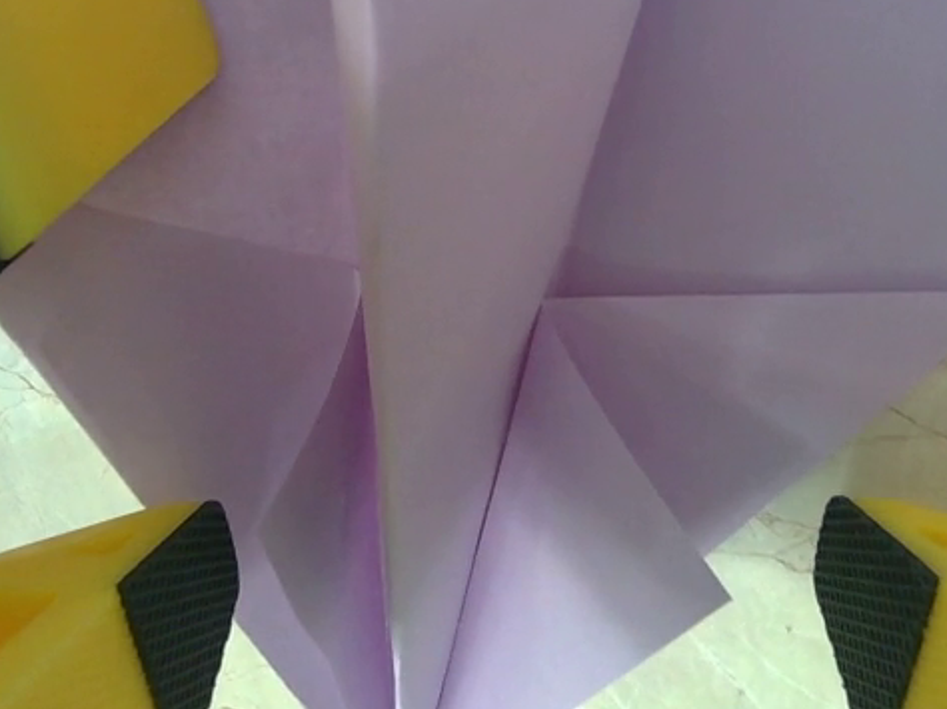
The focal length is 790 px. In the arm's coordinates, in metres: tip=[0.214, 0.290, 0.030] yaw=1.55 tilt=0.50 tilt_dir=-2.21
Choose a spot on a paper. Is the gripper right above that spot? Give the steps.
Paper: pixel (622, 80)
Spot straight below the gripper: (548, 510)
Gap right in the image ≈ 0.008 m
Gap up in the image ≈ 0.053 m
Image right, in the arm's axes = (cos(yaw), sin(yaw)) = (cos(1.55), sin(1.55)) = (0.021, 1.000)
Image up, in the arm's axes = (-sin(yaw), cos(yaw)) = (-1.000, 0.021)
Move = gap right × image right + gap up × image up = 0.008 × (0.021, 1.000) + 0.053 × (-1.000, 0.021) = (-0.053, 0.009) m
New position = tip + move = (0.214, 0.290) + (-0.053, 0.009) = (0.161, 0.299) m
Distance to move = √((-0.053)² + 0.009²) = 0.054 m
Lined up (within 0.02 m)? 0.054 ≥ 0.02, so no
